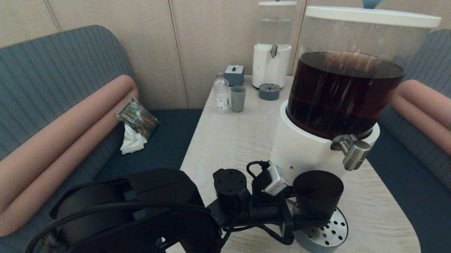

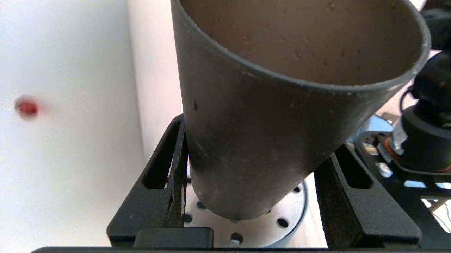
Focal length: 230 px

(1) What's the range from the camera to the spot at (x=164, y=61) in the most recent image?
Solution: 0.139 m
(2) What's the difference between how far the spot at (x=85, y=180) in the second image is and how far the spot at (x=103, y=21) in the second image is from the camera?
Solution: 0.026 m
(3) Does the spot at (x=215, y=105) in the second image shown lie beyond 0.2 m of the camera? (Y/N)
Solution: N
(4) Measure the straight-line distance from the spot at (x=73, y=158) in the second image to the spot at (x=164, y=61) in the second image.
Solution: 0.073 m
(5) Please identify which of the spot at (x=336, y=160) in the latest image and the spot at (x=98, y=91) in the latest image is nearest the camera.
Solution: the spot at (x=98, y=91) in the latest image
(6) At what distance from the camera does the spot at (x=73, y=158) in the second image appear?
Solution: 0.105 m
